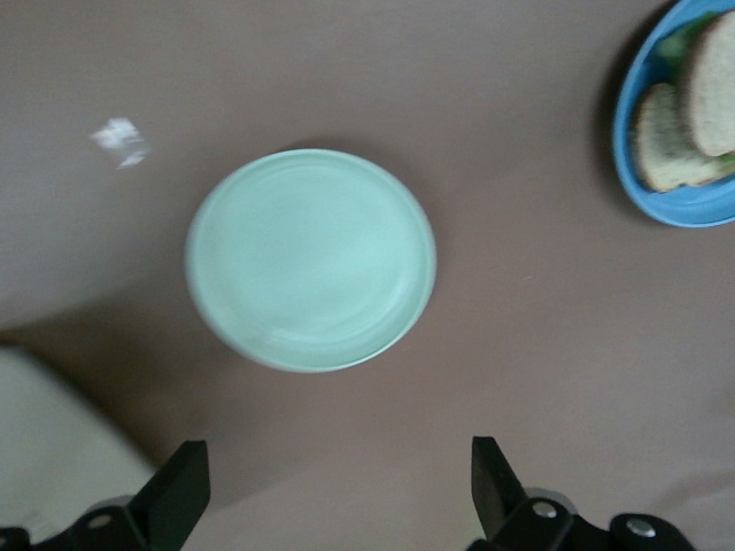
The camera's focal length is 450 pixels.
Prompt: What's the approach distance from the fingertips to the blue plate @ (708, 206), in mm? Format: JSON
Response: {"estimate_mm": 241}

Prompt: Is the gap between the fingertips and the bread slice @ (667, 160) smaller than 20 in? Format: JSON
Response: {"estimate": true}

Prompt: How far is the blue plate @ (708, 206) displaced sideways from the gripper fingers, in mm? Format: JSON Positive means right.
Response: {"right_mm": 311}

